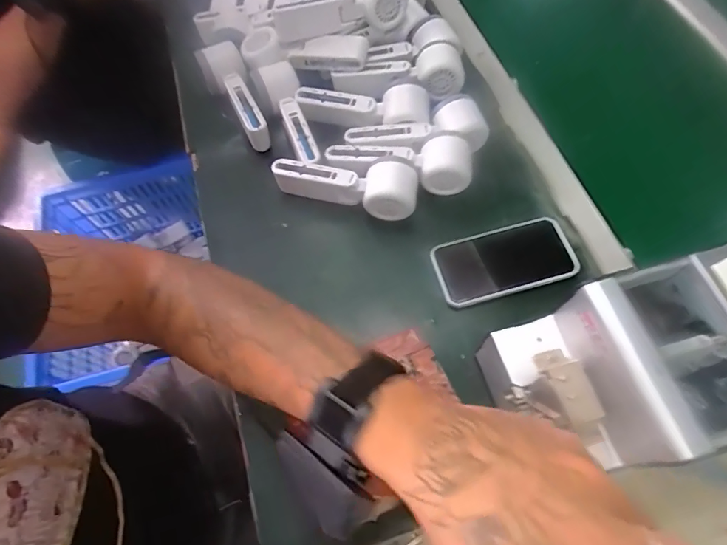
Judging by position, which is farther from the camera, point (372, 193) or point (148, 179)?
point (148, 179)

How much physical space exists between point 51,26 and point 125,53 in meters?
0.091

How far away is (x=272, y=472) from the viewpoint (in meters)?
0.395

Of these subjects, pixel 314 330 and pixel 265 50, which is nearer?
pixel 314 330

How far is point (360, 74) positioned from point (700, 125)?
95.2 cm

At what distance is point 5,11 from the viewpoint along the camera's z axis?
1.728 ft

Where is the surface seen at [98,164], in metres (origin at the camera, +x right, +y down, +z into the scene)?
(-0.536, -0.219, 0.876)

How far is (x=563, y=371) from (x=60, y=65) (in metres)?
0.774

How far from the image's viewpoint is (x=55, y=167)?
1280 mm

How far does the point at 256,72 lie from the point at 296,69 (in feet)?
0.171

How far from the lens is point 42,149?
1.249m

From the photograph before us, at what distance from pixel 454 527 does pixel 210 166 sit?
1.578ft

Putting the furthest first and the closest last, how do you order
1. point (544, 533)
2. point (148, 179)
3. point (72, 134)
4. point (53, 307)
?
point (148, 179)
point (72, 134)
point (53, 307)
point (544, 533)

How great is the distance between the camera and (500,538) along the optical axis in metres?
0.205

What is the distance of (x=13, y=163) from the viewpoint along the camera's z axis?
4.153 ft

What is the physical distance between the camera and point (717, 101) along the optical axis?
0.965 m

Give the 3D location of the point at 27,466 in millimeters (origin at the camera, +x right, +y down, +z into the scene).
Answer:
(-194, 112, 250)

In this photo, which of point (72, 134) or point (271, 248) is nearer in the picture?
point (271, 248)

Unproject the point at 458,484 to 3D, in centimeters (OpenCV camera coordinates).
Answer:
(4.8, 10.7, 21.8)

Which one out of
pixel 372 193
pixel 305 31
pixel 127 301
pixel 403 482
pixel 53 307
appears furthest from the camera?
pixel 305 31

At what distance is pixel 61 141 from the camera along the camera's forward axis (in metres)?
0.806

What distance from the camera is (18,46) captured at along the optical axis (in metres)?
0.584

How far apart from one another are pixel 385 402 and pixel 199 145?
44.0 cm
